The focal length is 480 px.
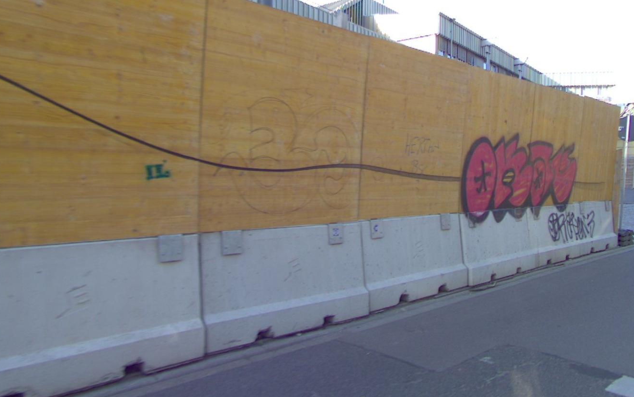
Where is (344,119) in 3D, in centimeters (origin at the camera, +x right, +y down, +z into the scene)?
(30, -83, 512)

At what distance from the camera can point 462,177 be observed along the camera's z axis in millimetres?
6681

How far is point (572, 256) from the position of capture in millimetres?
8963

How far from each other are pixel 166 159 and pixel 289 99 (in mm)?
1391

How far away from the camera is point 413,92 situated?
5.82m

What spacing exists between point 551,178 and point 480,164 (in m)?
2.35

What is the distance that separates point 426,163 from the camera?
6.14m

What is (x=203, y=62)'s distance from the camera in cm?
398

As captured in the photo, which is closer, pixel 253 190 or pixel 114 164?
pixel 114 164

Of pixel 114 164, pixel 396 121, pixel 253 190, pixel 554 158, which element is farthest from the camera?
pixel 554 158

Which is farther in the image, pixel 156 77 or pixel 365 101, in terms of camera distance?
pixel 365 101

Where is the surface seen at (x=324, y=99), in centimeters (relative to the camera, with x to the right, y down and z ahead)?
(8, -99, 493)

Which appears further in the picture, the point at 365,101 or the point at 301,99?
the point at 365,101

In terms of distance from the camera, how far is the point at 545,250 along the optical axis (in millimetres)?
8212

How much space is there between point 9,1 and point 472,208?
5.80m

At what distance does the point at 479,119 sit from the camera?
22.3 ft

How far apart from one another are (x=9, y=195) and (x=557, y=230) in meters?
8.52

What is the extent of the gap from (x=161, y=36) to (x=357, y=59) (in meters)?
2.20

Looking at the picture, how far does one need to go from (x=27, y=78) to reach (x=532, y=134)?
7.29 meters

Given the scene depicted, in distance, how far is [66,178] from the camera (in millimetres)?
3405

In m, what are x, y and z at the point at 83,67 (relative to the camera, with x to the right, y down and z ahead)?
(-1.71, -0.92, 3.39)

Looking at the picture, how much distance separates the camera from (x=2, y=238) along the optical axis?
315cm

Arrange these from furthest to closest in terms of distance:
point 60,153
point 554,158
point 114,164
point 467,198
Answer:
point 554,158 → point 467,198 → point 114,164 → point 60,153
